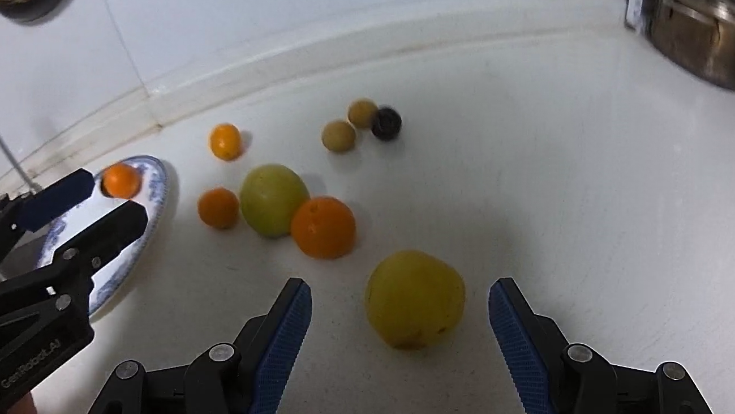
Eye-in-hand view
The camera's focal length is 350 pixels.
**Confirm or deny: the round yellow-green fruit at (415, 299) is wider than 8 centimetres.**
No.

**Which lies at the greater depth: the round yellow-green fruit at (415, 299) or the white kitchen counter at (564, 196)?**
white kitchen counter

